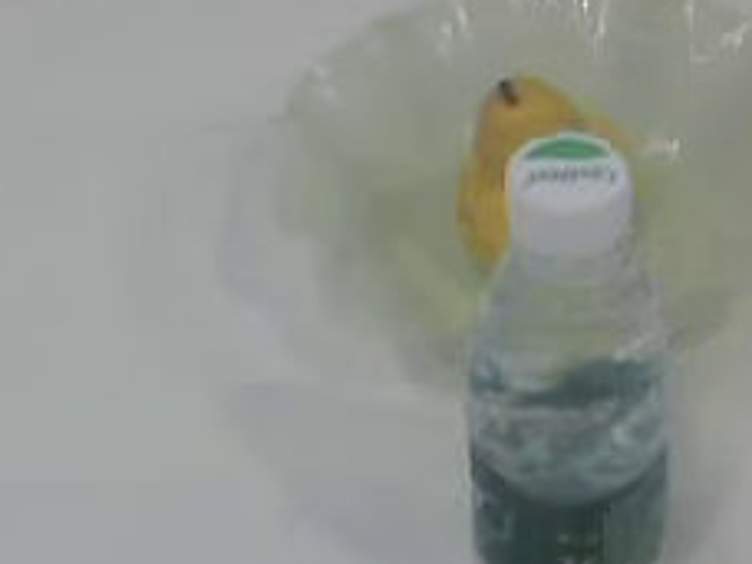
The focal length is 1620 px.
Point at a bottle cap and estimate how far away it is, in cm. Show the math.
Pixel: (572, 186)
Edges: (508, 201), (630, 190)
Size in the image = sqrt((630 - 508)**2 + (201 - 190)**2) = 122 px
Real size ~ 3.0 cm
Distance = focal length * real size / size in the image = 1620 * 3.0 / 122 = 39.8 cm
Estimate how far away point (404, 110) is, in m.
0.66
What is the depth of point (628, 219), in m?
0.41
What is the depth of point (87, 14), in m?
0.78
